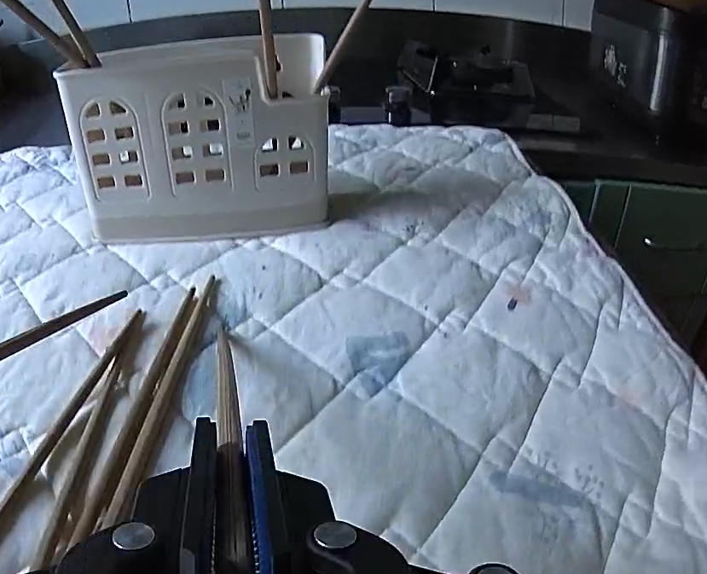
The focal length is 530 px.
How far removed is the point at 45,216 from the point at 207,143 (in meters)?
0.196

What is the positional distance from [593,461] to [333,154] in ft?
1.308

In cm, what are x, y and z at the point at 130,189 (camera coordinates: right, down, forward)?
(-16.3, -7.4, 36.2)

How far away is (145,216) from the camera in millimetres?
375

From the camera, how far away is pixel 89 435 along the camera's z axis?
22.6 centimetres

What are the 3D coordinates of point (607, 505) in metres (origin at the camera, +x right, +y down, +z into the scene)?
(0.130, 0.101, 0.219)

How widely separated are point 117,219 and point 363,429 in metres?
0.255

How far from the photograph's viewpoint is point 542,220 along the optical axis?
1.442ft

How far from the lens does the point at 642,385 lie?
28.4cm

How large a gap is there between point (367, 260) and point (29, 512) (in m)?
0.272

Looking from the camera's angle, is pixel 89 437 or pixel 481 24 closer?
pixel 89 437

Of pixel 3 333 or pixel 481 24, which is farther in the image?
pixel 481 24

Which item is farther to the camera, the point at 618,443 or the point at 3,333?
the point at 3,333

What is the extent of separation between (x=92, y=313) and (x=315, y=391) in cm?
15.8

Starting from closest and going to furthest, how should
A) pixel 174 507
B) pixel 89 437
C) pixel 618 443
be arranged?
pixel 174 507 < pixel 89 437 < pixel 618 443

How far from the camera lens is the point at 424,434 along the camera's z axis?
25.3cm

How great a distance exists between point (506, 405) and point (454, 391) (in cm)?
3.0

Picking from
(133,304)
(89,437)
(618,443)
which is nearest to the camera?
(89,437)

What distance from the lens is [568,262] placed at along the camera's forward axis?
15.28 inches

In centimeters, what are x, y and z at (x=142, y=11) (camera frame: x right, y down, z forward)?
(-41.8, -60.3, 95.3)

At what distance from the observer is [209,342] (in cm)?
29.8

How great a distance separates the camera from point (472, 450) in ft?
0.808

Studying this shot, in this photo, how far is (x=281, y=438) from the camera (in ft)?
0.805
